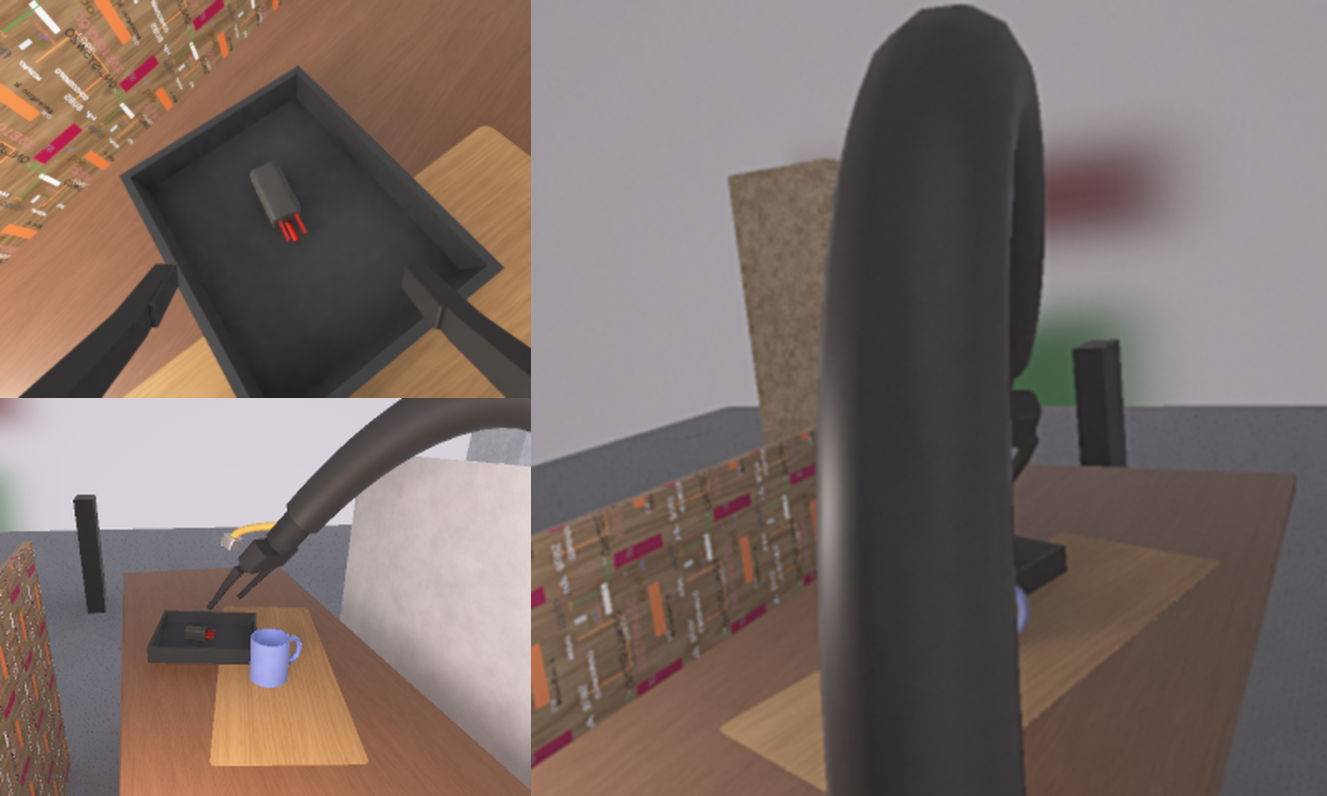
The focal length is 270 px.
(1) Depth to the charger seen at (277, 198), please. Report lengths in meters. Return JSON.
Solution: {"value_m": 0.194}
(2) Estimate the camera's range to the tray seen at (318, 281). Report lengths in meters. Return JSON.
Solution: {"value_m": 0.198}
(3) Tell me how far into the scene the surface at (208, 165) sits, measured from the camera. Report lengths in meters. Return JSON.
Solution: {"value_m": 0.240}
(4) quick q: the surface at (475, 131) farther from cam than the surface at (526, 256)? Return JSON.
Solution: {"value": true}
